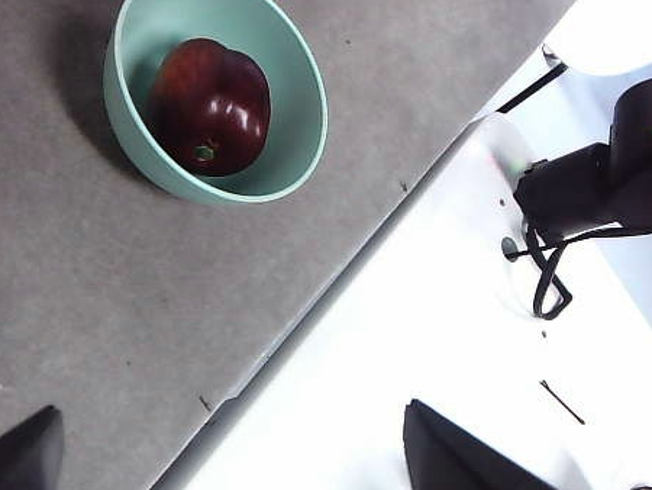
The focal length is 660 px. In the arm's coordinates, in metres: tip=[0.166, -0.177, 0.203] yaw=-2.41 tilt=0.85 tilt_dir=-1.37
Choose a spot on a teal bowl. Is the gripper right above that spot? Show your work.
Teal bowl: at (184, 2)
Spot straight below the gripper: (14, 467)
Offset right in the image ~ 0.051 m
Offset up in the image ~ 0.228 m
Image right, in the arm's axes = (cos(yaw), sin(yaw)) = (cos(-2.41), sin(-2.41)) = (-0.744, -0.668)
Image up, in the arm's axes = (-sin(yaw), cos(yaw)) = (0.668, -0.744)
Move = offset right * image right + offset up * image up = 0.051 * (-0.744, -0.668) + 0.228 * (0.668, -0.744) = (0.114, -0.204) m
New position = tip + move = (0.166, -0.177) + (0.114, -0.204) = (0.280, -0.381) m
Length of the move = sqrt(0.114**2 + (-0.204)**2) = 0.234 m
Lined up (within 0.02 m)? 0.234 >= 0.02, so no
